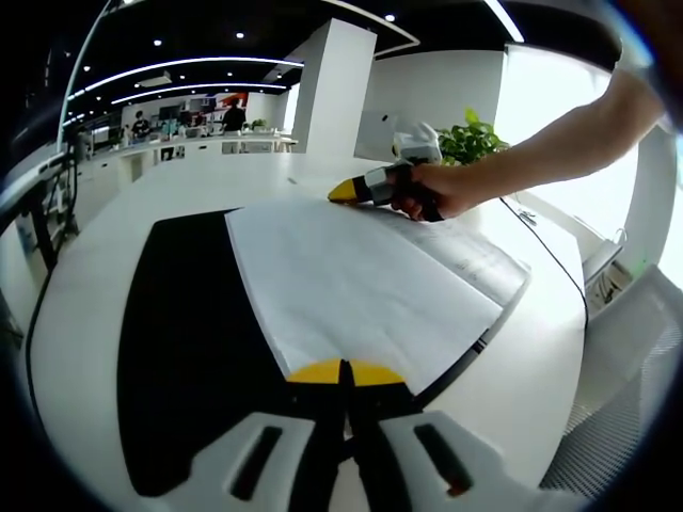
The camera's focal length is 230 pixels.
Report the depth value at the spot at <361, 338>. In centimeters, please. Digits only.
14.0

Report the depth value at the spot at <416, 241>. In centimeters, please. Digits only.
26.7

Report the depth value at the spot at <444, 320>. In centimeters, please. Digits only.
16.0

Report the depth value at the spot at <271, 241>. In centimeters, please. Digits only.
23.2

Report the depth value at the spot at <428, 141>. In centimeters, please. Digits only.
29.6

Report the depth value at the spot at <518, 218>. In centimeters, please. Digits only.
71.6

